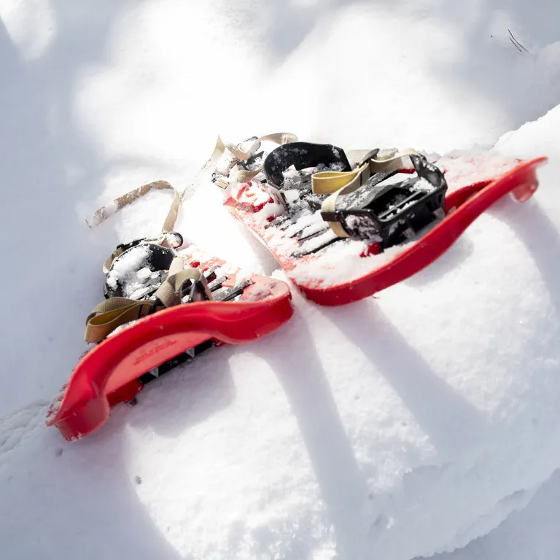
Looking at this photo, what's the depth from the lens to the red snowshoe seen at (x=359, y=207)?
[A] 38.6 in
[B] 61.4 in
A
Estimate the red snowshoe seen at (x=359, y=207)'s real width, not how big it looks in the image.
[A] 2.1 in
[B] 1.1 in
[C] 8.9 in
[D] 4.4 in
C
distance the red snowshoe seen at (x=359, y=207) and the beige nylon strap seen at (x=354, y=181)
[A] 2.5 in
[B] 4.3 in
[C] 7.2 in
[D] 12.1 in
B
